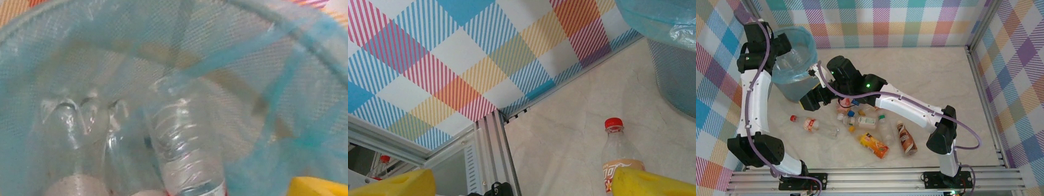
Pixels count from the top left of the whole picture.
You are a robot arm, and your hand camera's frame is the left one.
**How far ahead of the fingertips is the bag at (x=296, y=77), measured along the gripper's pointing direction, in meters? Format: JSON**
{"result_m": 0.143}

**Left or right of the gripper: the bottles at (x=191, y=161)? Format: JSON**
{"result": "right"}

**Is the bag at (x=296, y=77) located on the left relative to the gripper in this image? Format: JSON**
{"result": false}

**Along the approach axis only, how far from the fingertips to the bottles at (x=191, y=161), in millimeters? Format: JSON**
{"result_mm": 182}

